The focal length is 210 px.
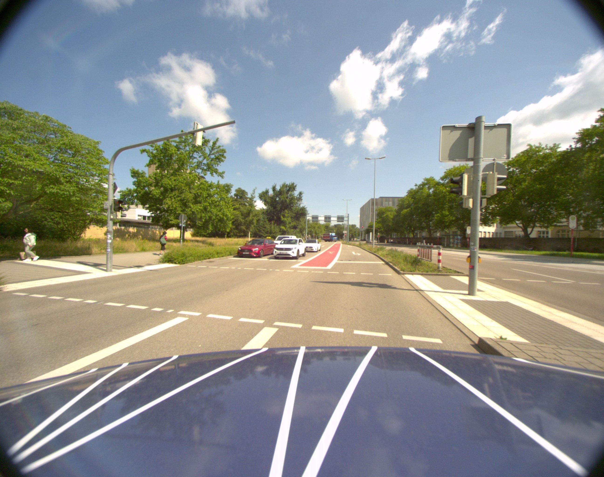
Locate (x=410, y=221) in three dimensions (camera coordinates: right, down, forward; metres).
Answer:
(27.28, -4.96, 54.04)

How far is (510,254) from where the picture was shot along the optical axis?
2253cm

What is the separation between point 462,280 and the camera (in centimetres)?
804

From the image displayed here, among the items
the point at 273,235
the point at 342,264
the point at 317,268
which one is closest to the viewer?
the point at 317,268

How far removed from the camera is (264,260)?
50.9ft

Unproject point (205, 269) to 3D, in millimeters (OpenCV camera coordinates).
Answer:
(-5198, 1509, 11301)

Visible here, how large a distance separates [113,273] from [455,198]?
13231 millimetres

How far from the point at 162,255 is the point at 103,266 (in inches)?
164

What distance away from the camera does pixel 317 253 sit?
73.7 feet

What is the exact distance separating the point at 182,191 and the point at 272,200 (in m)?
46.9

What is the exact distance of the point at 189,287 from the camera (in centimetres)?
730

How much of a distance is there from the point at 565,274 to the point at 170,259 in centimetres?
1968

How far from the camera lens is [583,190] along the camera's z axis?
26521 mm

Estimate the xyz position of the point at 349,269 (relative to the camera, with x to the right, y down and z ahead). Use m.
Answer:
(2.50, 1.54, 11.34)

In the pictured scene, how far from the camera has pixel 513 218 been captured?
36245 millimetres

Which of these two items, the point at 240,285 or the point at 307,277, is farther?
the point at 307,277

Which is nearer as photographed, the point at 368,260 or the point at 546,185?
the point at 368,260

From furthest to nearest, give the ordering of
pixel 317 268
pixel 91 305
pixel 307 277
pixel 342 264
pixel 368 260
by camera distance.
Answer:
pixel 368 260, pixel 342 264, pixel 317 268, pixel 307 277, pixel 91 305

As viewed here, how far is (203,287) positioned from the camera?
713 centimetres

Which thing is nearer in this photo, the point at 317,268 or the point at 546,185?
the point at 317,268

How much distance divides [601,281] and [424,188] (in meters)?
53.5

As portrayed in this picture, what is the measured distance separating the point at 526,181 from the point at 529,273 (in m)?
38.4

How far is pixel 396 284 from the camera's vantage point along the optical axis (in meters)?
7.71
